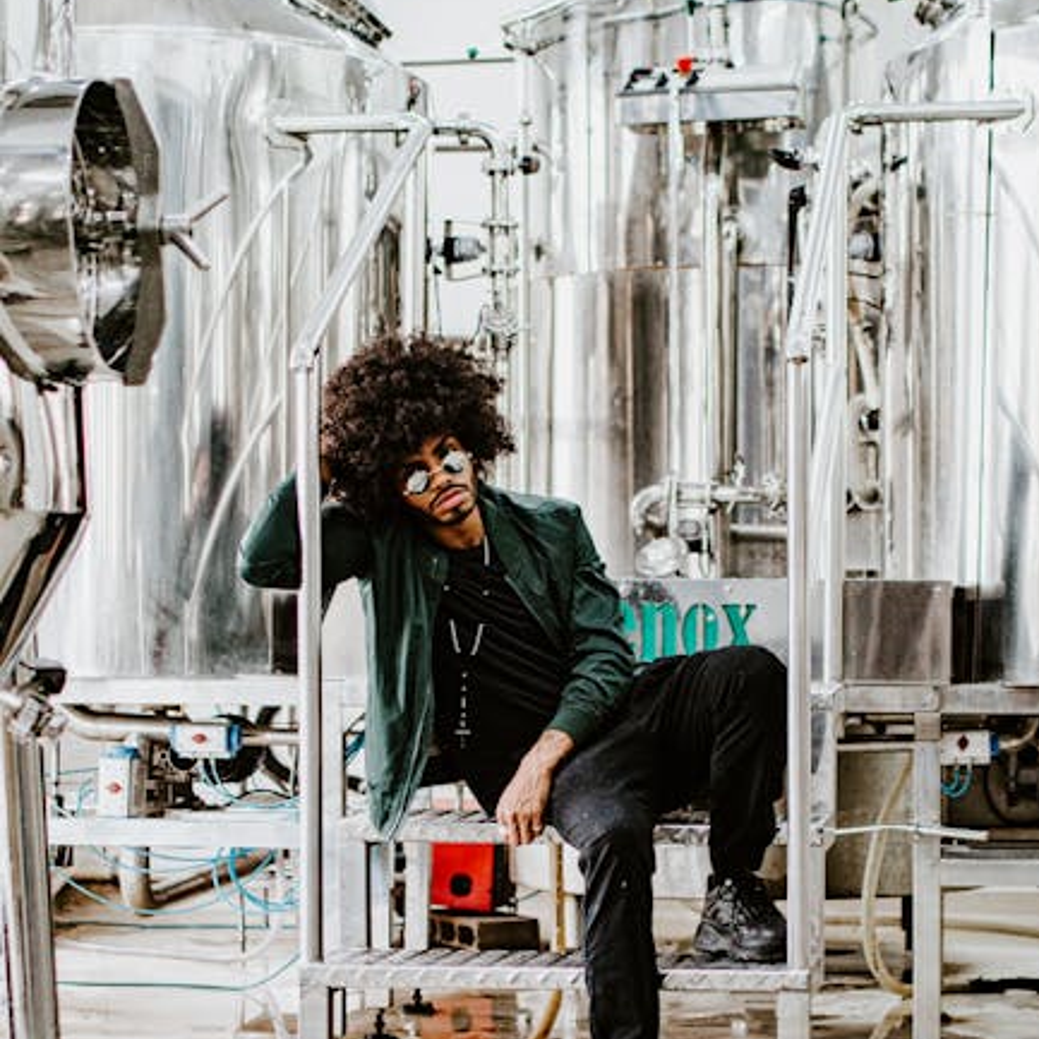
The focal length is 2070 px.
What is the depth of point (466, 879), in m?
4.883
